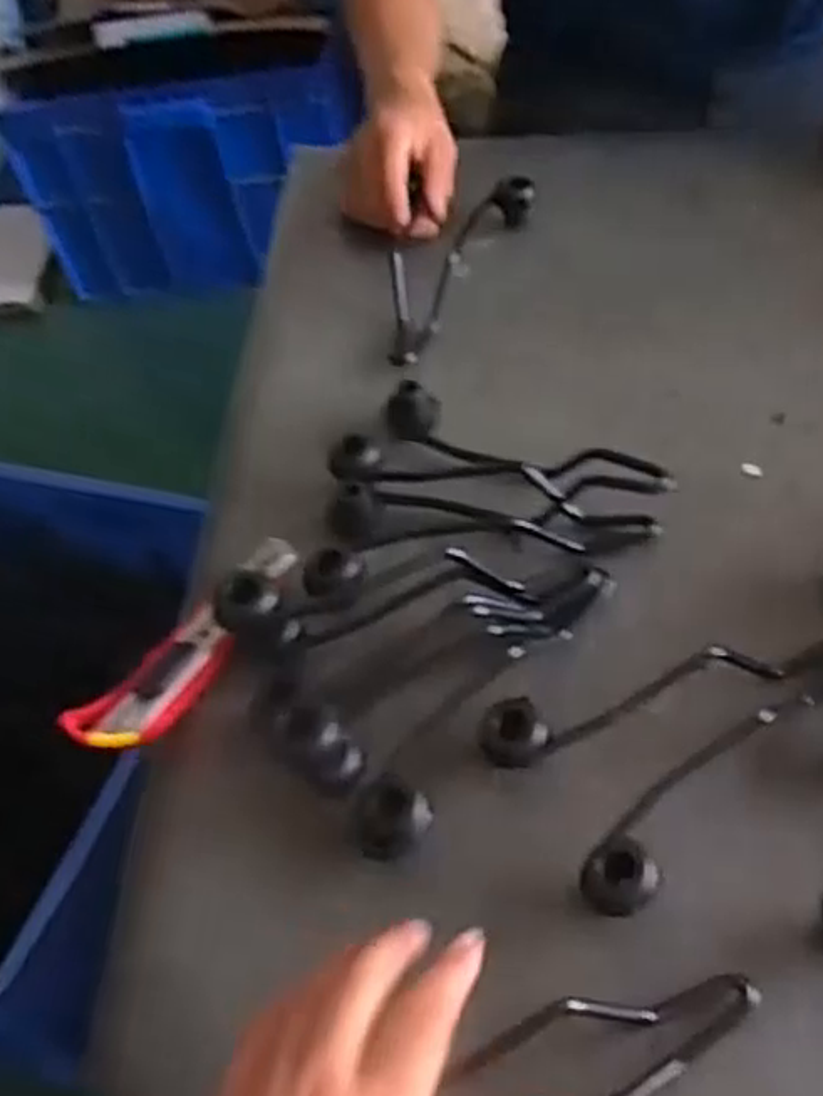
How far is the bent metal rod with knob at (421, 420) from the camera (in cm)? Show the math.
Edge pixels: (387, 397), (661, 490)
Physical size across the line of sight ≈ 17.6 cm
Size in pixels = √((661 − 387)² + (490 − 397)²) = 289 px
Focal length ≈ 1100 px
Distance = focal length × physical size / size in pixels = 1100 × 17.6 / 289 = 67.0 cm
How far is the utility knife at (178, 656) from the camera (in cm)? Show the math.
Edge pixels: (77, 744), (297, 553)
Physical size across the line of sight ≈ 15.8 cm
Size in pixels = √((297 − 77)² + (744 − 553)²) = 291 px
Distance = focal length × physical size / size in pixels = 1100 × 15.8 / 291 = 59.7 cm
